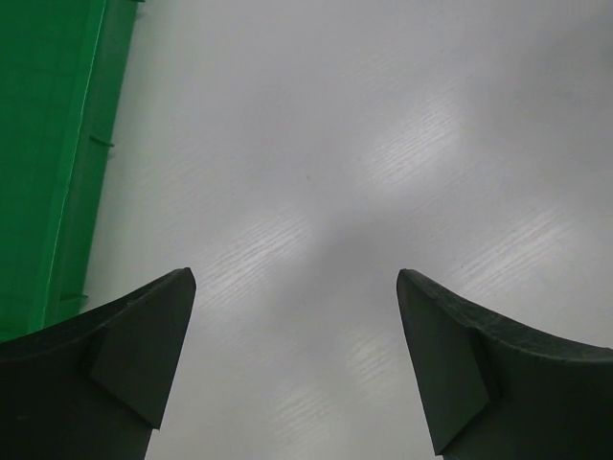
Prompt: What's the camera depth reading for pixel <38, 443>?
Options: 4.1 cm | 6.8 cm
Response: 6.8 cm

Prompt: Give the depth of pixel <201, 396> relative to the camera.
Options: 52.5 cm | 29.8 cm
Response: 29.8 cm

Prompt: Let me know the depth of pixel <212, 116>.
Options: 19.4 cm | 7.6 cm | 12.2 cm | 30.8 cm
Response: 30.8 cm

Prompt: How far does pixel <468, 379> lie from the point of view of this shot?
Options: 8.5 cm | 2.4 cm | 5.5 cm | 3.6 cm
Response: 8.5 cm

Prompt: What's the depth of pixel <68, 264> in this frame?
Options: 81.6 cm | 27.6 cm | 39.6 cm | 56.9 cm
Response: 27.6 cm

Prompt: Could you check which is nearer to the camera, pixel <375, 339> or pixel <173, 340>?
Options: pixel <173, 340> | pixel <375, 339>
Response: pixel <173, 340>

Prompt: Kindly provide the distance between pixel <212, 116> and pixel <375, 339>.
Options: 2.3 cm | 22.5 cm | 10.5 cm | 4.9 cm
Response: 22.5 cm

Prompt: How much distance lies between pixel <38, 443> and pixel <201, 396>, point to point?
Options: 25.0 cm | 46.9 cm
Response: 25.0 cm

